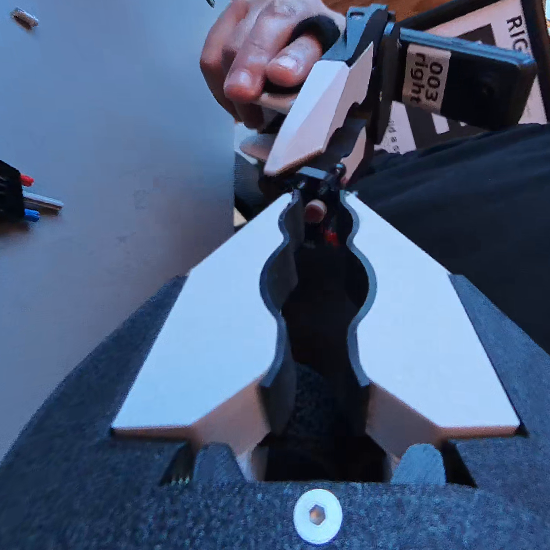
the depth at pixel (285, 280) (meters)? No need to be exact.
0.10

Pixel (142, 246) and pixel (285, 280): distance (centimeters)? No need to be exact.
17

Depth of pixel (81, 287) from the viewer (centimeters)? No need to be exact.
20

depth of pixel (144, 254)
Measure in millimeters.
249

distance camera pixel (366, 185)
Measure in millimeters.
391

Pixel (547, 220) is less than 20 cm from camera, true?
no

